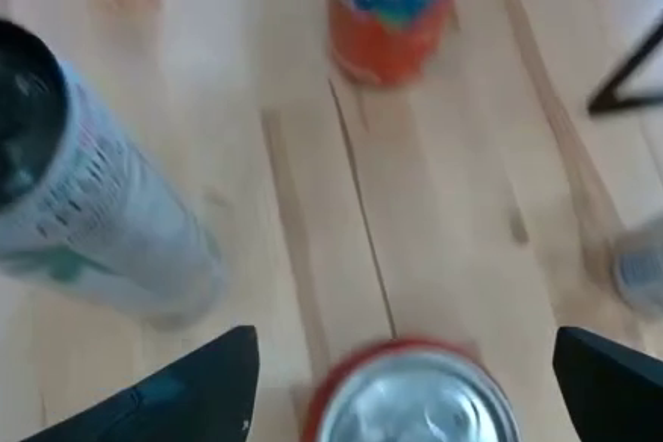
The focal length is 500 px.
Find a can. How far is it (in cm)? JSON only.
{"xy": [34, 197], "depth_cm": 11.1}
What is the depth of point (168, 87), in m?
0.288
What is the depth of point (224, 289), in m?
0.260
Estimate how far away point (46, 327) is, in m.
0.251
